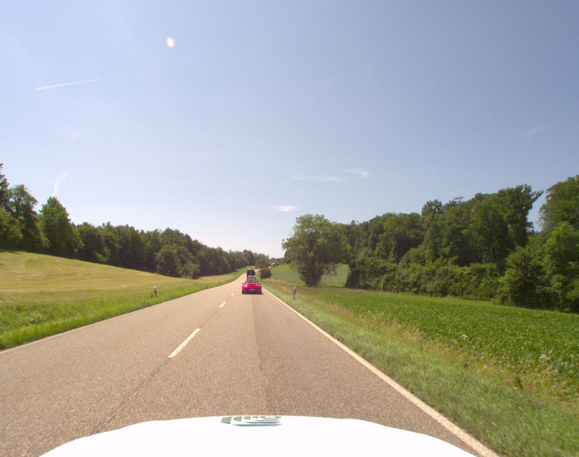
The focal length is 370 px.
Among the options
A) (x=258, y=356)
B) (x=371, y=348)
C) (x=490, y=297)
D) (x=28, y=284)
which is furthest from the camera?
(x=490, y=297)

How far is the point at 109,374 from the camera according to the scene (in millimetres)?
5386

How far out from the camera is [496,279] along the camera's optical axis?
232ft

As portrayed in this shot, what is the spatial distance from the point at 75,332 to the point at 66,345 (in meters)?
2.09

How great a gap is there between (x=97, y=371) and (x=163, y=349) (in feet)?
6.44

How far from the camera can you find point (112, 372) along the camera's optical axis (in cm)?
548

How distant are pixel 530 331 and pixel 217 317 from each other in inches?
874

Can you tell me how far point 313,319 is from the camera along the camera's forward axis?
12841 millimetres

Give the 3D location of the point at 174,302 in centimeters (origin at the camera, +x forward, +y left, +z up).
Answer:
(2166, 714, -444)

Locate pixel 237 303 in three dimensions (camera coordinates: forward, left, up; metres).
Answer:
(21.57, 3.25, -4.41)

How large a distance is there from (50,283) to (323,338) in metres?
23.1

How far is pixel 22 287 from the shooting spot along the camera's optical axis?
18248 mm

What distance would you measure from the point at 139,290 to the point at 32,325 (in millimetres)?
19007

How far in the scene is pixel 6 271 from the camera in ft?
90.7

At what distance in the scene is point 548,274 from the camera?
192ft

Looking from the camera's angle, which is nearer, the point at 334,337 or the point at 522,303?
the point at 334,337

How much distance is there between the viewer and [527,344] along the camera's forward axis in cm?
1768

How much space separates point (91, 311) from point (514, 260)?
63.5 m

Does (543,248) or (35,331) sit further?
(543,248)

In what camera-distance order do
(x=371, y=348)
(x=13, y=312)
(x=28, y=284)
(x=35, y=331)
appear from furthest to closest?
(x=28, y=284) > (x=13, y=312) > (x=35, y=331) > (x=371, y=348)

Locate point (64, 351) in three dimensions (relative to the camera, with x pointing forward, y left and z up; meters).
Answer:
(6.92, 4.67, -2.49)

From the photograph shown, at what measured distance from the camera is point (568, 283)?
55783 mm

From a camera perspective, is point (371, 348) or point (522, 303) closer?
point (371, 348)
